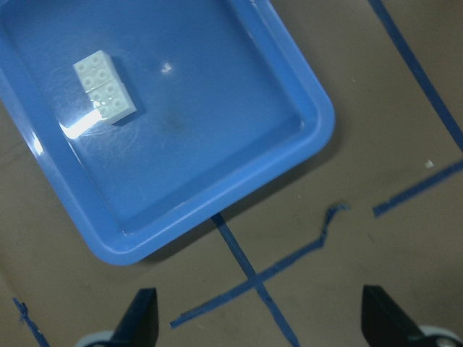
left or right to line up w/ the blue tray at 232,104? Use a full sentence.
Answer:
To line up with the blue tray at 232,104, the gripper must shift left.
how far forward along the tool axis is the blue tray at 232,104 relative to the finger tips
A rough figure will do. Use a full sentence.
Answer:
In the gripper's forward direction, the gap from the tips to the blue tray at 232,104 measures 0.19 m.
